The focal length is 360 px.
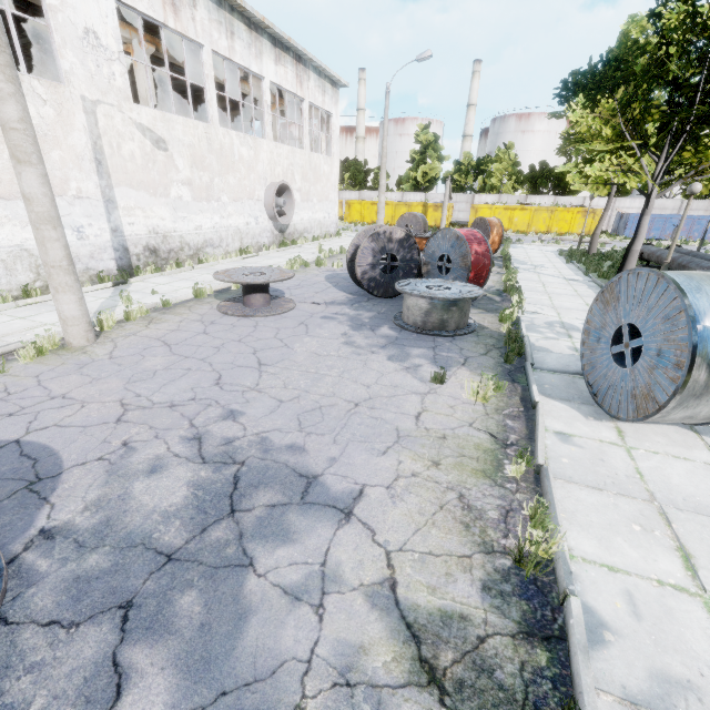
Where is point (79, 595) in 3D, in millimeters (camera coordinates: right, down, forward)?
(-2067, 1801, 2662)

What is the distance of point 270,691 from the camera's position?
2176mm

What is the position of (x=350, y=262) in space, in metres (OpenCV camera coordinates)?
(-0.15, -2.86, 10.95)

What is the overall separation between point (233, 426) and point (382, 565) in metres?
2.62

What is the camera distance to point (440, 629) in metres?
2.52

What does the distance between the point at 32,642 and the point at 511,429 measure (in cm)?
498

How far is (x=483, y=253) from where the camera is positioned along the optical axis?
1004 cm

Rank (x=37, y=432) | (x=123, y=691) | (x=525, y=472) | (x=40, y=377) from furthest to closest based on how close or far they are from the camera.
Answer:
(x=40, y=377) > (x=37, y=432) > (x=525, y=472) > (x=123, y=691)

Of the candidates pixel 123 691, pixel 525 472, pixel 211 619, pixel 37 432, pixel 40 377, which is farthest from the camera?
pixel 40 377

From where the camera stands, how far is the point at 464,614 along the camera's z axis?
2621mm

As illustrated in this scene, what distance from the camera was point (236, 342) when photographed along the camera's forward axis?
24.0 feet

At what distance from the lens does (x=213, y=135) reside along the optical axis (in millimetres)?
14836

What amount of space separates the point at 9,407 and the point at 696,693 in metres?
7.54

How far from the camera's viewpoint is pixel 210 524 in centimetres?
327

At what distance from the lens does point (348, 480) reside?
3822mm

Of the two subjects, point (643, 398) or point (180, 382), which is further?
point (180, 382)

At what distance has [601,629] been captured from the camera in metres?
2.55

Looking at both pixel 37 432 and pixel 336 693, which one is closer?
pixel 336 693

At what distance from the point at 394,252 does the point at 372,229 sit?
1.09 m

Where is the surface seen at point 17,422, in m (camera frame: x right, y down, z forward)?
(-4.38, 0.87, 4.60)

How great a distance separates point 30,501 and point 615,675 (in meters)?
5.01

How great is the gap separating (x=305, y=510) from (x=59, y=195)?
11899 millimetres

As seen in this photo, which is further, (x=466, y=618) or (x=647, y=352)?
(x=647, y=352)
